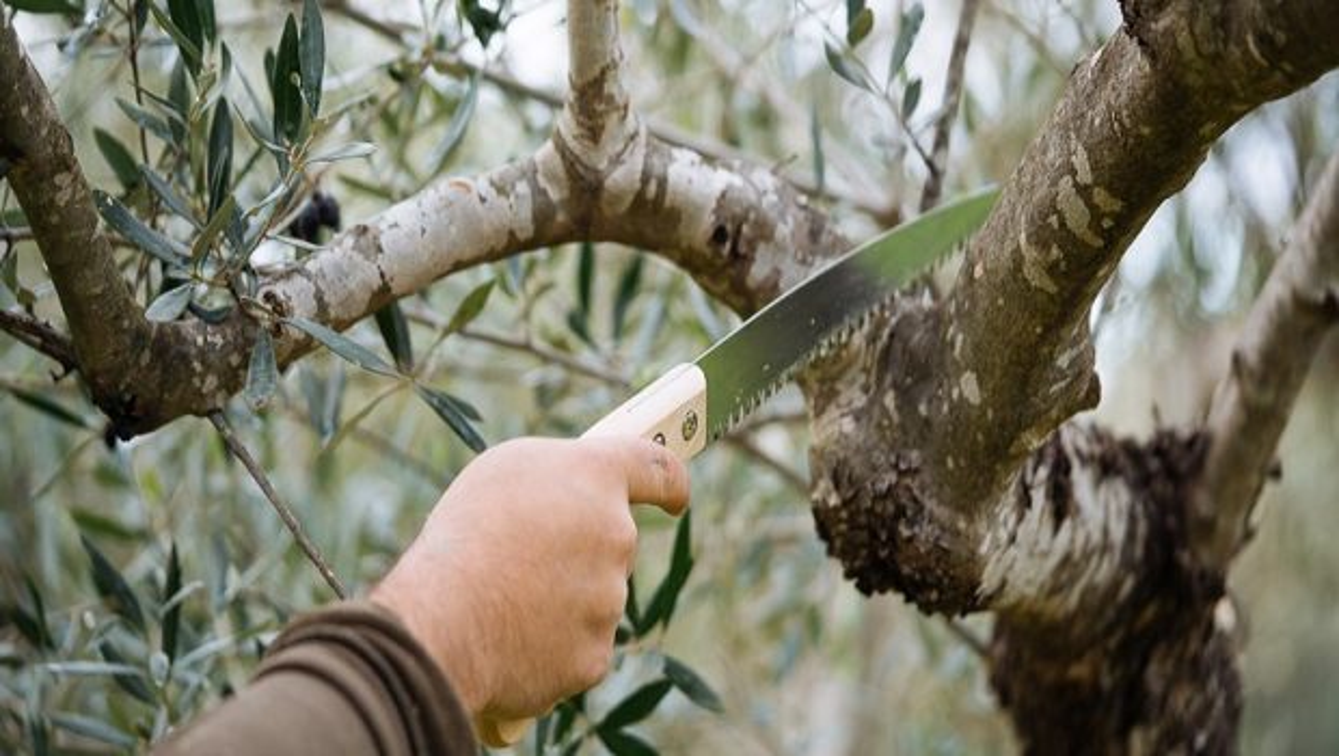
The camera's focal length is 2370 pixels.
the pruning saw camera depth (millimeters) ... 1179
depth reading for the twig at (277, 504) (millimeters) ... 1084
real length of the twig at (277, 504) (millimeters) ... 104
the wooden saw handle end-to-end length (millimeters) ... 194
